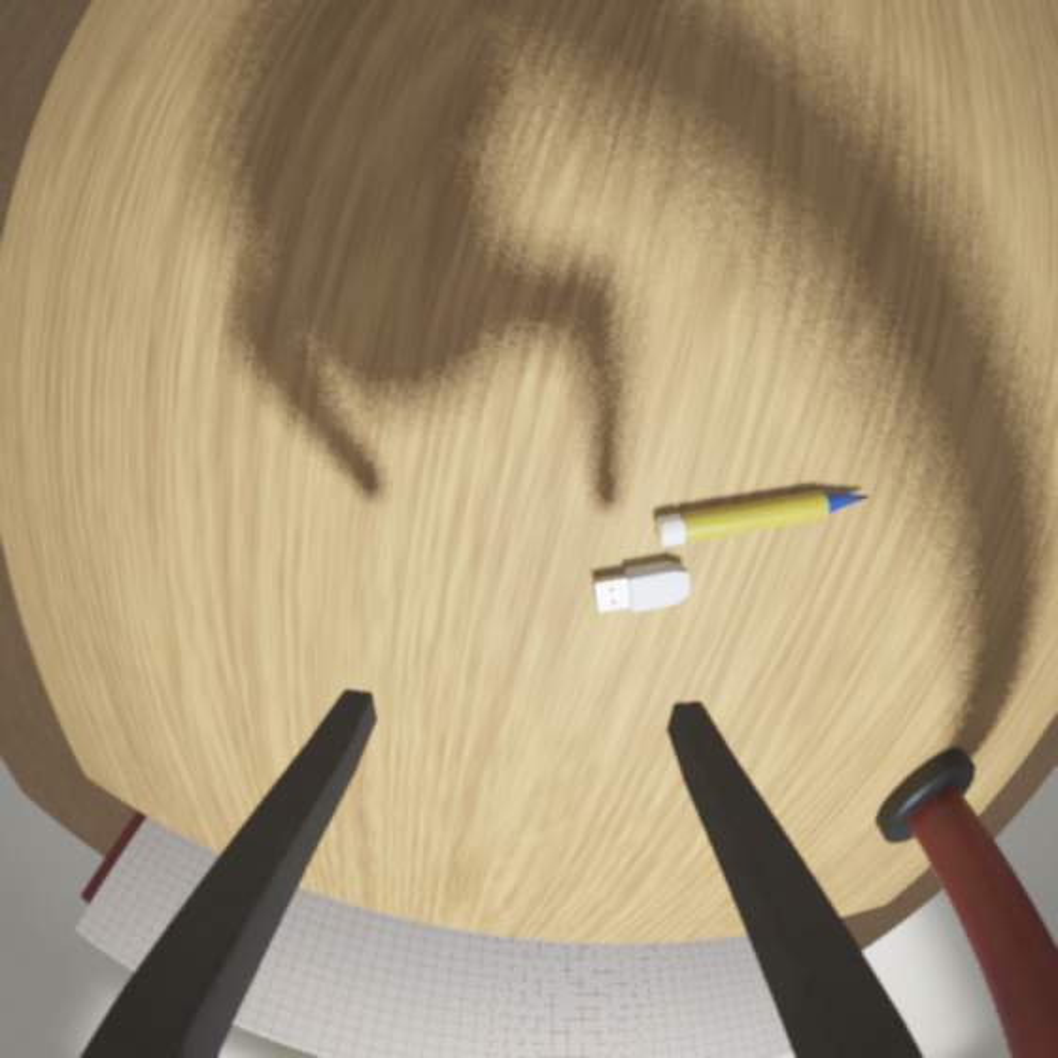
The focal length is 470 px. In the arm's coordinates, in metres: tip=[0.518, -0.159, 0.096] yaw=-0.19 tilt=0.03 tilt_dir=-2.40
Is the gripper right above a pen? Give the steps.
Pen: pixel (750, 516)
Spot straight below the gripper: (531, 570)
Offset right in the image ≈ 0.077 m
Offset up in the image ≈ 0.028 m
Image right, in the arm's axes = (cos(yaw), sin(yaw)) = (cos(-0.19), sin(-0.19)) = (0.982, -0.189)
Image up, in the arm's axes = (-sin(yaw), cos(yaw)) = (0.189, 0.982)
Move = offset right × image right + offset up × image up = 0.077 × (0.982, -0.189) + 0.028 × (0.189, 0.982) = (0.081, 0.013) m
Goal = tip + move = (0.518, -0.159) + (0.081, 0.013) = (0.599, -0.146) m
Distance to move = √(0.081² + 0.013²) = 0.082 m
Lined up (within 0.02 m)? 0.082 ≥ 0.02, so no
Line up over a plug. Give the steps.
Plug: pixel (643, 586)
Spot straight below the gripper: (531, 570)
Offset right in the image ≈ 0.040 m
Offset up in the image ≈ 0.000 m
Image right, in the arm's axes = (cos(yaw), sin(yaw)) = (cos(-0.19), sin(-0.19)) = (0.982, -0.189)
Image up, in the arm's axes = (-sin(yaw), cos(yaw)) = (0.189, 0.982)
Move = offset right × image right + offset up × image up = 0.040 × (0.982, -0.189) + 0.000 × (0.189, 0.982) = (0.039, -0.008) m
Goal = tip + move = (0.518, -0.159) + (0.039, -0.008) = (0.557, -0.167) m
Distance to move = √(0.039² + (-0.008)²) = 0.040 m
Lined up to begin with (within 0.02 m)? 0.040 ≥ 0.02, so no
